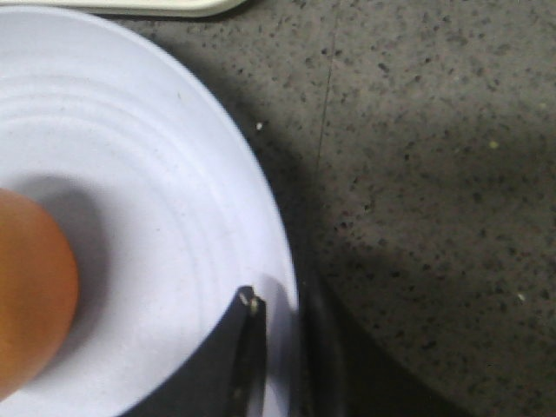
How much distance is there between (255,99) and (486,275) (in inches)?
3.84

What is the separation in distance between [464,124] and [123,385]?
0.144 metres

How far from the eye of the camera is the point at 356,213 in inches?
5.66

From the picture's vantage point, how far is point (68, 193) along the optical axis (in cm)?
16.4

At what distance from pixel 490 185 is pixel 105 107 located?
0.136 metres

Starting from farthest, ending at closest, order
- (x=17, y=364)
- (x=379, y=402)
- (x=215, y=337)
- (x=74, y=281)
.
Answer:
(x=74, y=281) → (x=17, y=364) → (x=215, y=337) → (x=379, y=402)

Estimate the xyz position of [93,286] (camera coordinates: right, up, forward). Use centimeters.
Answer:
(-6.6, -3.2, 15.7)

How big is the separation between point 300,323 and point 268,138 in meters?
0.070

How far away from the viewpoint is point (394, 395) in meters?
0.065

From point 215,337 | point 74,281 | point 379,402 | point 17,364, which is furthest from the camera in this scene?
point 74,281

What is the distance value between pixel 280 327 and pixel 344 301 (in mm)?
32

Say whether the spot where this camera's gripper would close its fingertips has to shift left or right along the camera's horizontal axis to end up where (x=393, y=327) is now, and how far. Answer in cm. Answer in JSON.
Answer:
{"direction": "right", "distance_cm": 3.4}

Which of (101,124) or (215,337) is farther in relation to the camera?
(101,124)

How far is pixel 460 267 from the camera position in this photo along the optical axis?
13.4 centimetres

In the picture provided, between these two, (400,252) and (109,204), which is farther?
(109,204)

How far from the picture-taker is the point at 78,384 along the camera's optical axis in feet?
0.495

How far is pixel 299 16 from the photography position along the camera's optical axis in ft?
0.528

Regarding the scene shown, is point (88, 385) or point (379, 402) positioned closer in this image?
point (379, 402)

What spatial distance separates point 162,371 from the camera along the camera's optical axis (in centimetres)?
14.4

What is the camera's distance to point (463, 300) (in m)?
0.132

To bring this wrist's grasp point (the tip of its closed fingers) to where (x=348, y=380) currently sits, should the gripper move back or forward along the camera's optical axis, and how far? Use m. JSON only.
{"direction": "back", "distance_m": 0.047}

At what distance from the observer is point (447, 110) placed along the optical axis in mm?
144

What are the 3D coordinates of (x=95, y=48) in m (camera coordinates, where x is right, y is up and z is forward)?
(-0.061, 0.051, 0.147)

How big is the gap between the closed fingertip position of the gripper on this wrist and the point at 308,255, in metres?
0.032

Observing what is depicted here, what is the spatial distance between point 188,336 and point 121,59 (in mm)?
95

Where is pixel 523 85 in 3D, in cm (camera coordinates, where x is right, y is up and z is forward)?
(8.1, 3.7, 14.0)

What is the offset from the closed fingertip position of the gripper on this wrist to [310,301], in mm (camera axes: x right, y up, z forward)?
(5, 8, -15)
